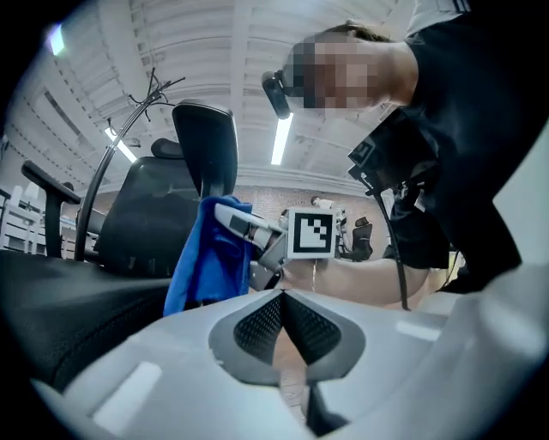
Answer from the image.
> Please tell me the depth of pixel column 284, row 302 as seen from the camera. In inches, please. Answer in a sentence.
The photo places pixel column 284, row 302 at a depth of 3.8 in.
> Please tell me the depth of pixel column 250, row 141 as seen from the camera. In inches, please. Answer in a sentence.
The photo places pixel column 250, row 141 at a depth of 97.6 in.
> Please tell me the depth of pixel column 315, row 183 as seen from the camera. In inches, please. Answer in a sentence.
The photo places pixel column 315, row 183 at a depth of 144.2 in.
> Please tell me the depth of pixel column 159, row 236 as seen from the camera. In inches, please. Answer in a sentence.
The photo places pixel column 159, row 236 at a depth of 13.6 in.
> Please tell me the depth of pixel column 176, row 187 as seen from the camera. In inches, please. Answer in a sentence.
The photo places pixel column 176, row 187 at a depth of 17.3 in.
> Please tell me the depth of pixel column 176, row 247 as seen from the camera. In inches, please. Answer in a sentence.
The photo places pixel column 176, row 247 at a depth of 14.3 in.
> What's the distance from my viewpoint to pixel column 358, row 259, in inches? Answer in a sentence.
Pixel column 358, row 259 appears at a camera distance of 79.9 in.
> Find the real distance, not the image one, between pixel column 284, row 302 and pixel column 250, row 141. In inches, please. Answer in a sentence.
The distance separating pixel column 284, row 302 and pixel column 250, row 141 is roughly 121.3 in.
